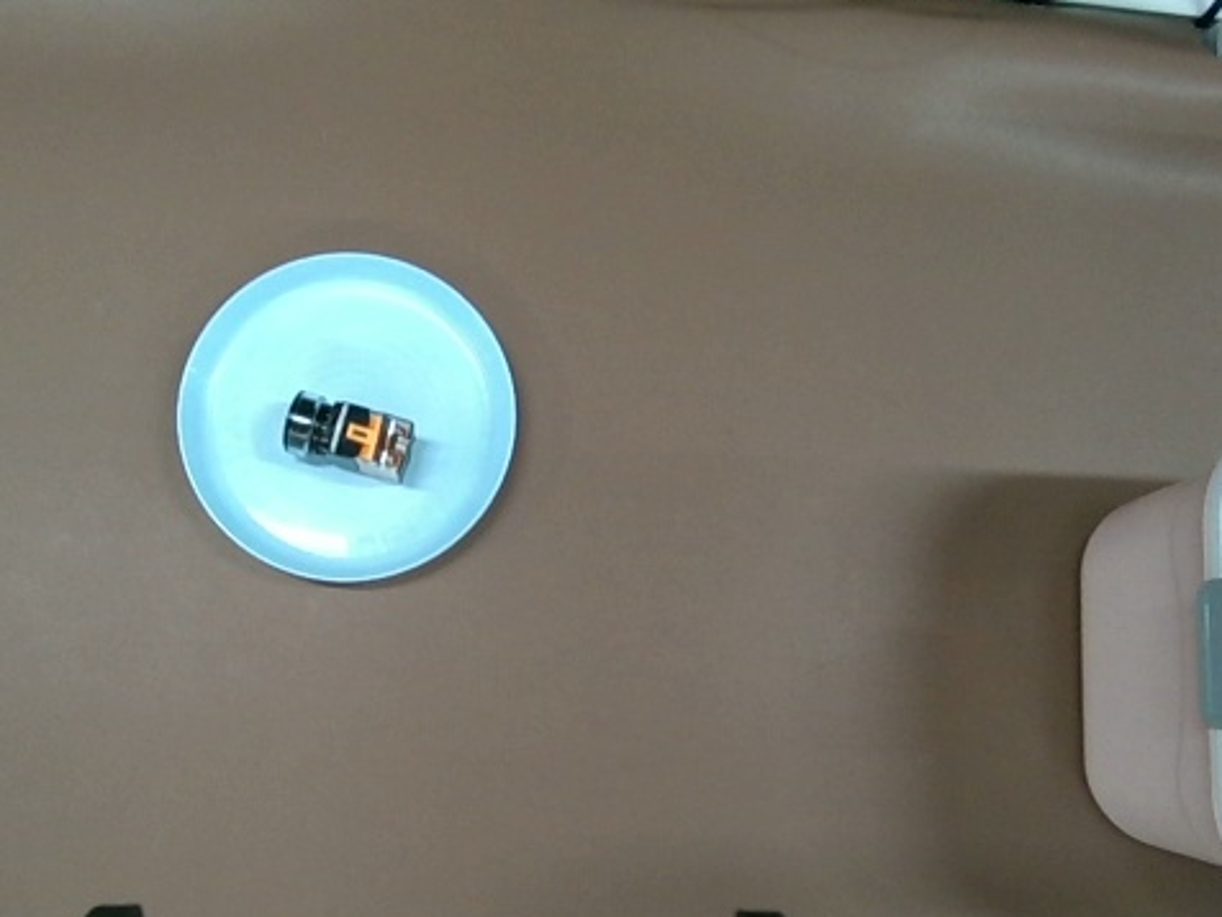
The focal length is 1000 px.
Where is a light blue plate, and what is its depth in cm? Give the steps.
Pixel: (347, 327)
Endpoints: (229, 299), (463, 534)
Size in pixels = √((463 − 229)² + (534 − 299)²) = 332 px
True size ≈ 18.6 cm
Distance = focal length × true size / size in pixels = 1000 × 18.6 / 332 = 56.0 cm
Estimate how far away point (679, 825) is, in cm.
55.2
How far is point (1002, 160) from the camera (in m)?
0.605
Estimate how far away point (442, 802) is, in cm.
54.6
